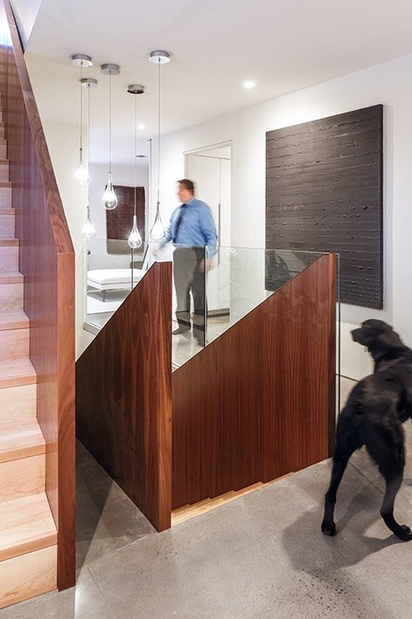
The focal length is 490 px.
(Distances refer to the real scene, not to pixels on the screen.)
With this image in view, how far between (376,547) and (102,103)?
478 cm

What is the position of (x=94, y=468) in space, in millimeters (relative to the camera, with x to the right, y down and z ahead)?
(-498, 714, 2219)

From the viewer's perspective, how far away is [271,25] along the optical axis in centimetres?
304

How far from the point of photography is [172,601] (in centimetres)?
144

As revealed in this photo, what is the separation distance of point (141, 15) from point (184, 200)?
4.53 feet

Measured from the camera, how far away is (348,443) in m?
1.69

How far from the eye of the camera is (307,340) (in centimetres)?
253

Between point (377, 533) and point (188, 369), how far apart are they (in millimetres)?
1371

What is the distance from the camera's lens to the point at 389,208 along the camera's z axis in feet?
12.0

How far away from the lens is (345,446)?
1700mm

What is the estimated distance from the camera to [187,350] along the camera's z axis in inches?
111

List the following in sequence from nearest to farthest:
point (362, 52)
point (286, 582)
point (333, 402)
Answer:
1. point (286, 582)
2. point (333, 402)
3. point (362, 52)

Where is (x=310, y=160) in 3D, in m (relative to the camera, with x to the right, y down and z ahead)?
(0.91, -1.29, 4.26)

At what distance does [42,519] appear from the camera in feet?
4.81

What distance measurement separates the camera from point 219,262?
2823 millimetres

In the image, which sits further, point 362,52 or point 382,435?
point 362,52

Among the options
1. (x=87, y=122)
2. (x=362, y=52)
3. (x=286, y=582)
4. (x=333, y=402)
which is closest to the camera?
(x=286, y=582)

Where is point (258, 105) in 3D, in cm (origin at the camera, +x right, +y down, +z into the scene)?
(52, -202, 489)

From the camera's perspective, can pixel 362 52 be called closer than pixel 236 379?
No

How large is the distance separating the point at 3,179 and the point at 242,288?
1440 millimetres

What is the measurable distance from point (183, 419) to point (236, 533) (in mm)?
1197

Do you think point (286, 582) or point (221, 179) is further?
point (221, 179)

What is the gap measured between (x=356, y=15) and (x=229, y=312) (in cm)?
189
